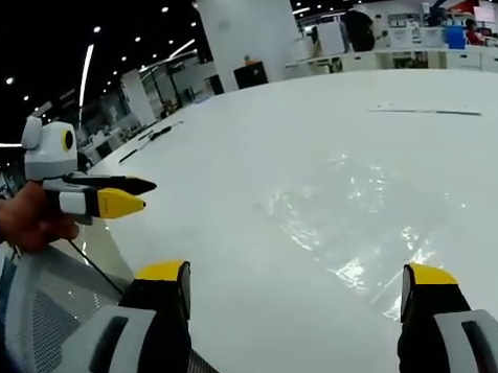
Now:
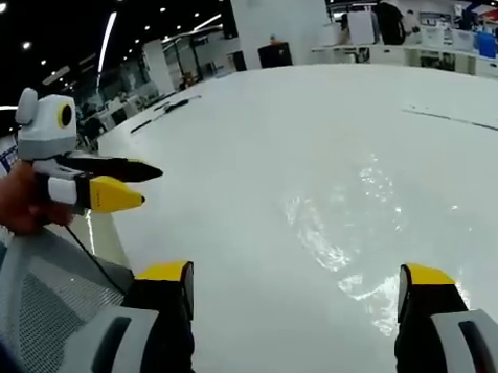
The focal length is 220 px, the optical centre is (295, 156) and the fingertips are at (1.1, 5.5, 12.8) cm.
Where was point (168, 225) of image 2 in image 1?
[166, 235]
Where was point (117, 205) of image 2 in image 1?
[123, 211]
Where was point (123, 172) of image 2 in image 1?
[124, 187]
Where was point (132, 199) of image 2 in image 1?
[135, 204]
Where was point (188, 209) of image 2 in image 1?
[183, 219]
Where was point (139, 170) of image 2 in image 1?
[136, 185]
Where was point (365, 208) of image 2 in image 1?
[345, 201]
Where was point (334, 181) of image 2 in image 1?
[314, 181]
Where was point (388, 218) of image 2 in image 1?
[366, 209]
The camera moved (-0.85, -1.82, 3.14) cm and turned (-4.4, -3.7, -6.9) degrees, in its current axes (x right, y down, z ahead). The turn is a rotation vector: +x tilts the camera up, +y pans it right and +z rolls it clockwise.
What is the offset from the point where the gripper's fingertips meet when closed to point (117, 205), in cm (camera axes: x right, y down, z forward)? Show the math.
Match in image 1: (123, 211)
Lens distortion: large, but it mostly cancels out here
Without the rotation = (123, 211) rotated by (4.4, 3.7, 6.9) degrees = (143, 172)
Shift in y = 172 - 205 = -33 px
Pixels from centre = 172 - 156 = 16 px
Depth = (focal length * move down - pixels from centre * move ahead) / shift = (220 * (-1.82) - 16 * 3.14) / (-33) = (-400.4 - 50.24) / (-33) = -450.64 / (-33) = 13.7 cm
Right of the camera ≈ -14.9 cm
Down from the camera ≈ 4.1 cm
Offset = (right, down, depth) - fingertips = (-14.9, 4.1, 13.7) - (1.1, 5.5, 12.8) = (-16.0, -1.4, 0.9) cm
If I closed now, would that point be between the fingertips? no
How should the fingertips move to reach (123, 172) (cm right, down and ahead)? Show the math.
Match in image 1: (124, 187)
Lens distortion: too large to triangulate
Depth by eye ≈ 21.1 cm
Right of the camera ≈ -21.1 cm
Down from the camera ≈ 2.0 cm
Offset = (right, down, depth) - fingertips = (-21.1, 2.0, 21.1) - (1.1, 5.5, 12.8) = (-22.2, -3.5, 8.3) cm
If I closed now, would that point be between the fingertips? no
